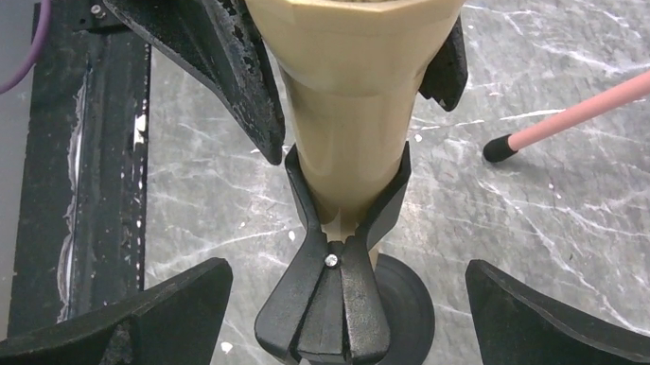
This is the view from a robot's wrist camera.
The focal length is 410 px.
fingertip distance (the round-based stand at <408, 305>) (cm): 18.4
